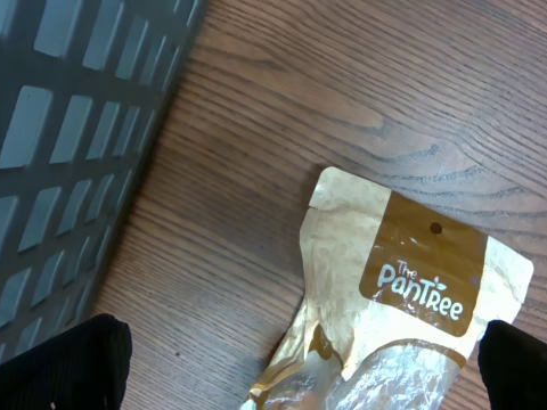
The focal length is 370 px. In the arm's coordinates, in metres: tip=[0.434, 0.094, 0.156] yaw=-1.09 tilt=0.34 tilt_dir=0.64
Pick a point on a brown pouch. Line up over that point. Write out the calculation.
Brown pouch: at (411, 278)
Where the gripper would land: (311, 238)
Gap right in the picture ≈ 0.057 m
Gap up in the picture ≈ -0.020 m
Picture right, in the arm's axes = (cos(yaw), sin(yaw)) = (cos(-1.09), sin(-1.09)) = (0.462, -0.887)
Picture up, in the arm's axes = (-sin(yaw), cos(yaw)) = (0.887, 0.462)
Move = gap right × picture right + gap up × picture up = 0.057 × (0.462, -0.887) + (-0.020) × (0.887, 0.462) = (0.009, -0.060) m
Target = tip + move = (0.434, 0.094) + (0.009, -0.060) = (0.443, 0.034) m
Length of the move = √(0.009² + (-0.060)²) = 0.061 m
Lined up already (within 0.02 m)? 0.061 ≥ 0.02, so no
